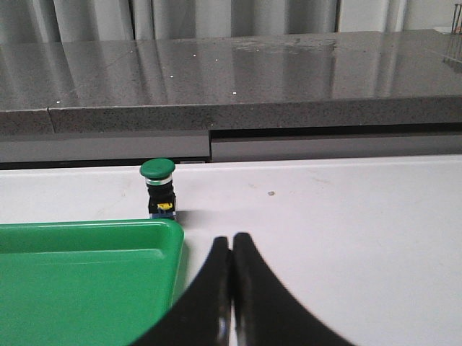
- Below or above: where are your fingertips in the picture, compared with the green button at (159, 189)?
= below
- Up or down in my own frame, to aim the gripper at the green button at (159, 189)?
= down
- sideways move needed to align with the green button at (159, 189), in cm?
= left by 8.0
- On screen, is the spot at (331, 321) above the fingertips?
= no
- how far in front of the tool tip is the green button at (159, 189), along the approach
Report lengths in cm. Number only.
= 25.7
